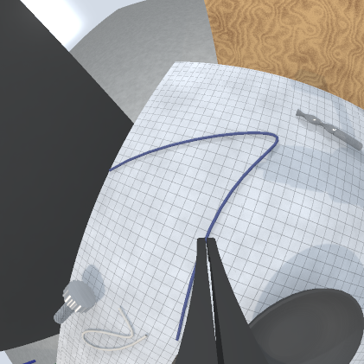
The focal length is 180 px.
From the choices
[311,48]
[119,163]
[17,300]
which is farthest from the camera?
[17,300]

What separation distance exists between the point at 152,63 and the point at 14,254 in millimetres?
2014

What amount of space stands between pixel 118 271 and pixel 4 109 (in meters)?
0.469

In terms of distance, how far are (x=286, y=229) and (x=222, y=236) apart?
0.074m

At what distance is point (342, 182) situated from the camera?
0.168m

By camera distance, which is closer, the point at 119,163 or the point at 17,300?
the point at 119,163

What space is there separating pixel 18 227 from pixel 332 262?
71.7 cm

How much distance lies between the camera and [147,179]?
245 mm

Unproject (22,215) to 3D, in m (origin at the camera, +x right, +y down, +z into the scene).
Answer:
(-0.481, 0.090, 0.395)

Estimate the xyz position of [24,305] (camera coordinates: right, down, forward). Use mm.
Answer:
(-611, 451, 389)

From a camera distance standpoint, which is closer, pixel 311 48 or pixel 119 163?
pixel 119 163

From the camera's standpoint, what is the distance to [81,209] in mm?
621

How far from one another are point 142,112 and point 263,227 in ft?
0.824

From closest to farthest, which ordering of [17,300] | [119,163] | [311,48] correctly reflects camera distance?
[119,163] < [311,48] < [17,300]

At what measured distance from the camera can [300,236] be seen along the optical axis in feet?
0.555

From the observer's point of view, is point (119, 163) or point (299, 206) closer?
point (299, 206)

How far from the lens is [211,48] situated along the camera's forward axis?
5.017ft

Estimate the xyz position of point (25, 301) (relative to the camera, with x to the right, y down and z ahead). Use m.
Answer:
(-0.601, 0.430, 0.396)

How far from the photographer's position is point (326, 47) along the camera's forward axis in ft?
0.870

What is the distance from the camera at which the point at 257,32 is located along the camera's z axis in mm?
345

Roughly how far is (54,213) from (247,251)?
0.606 metres

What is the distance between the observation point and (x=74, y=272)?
0.237 m

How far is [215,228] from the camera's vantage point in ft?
0.658
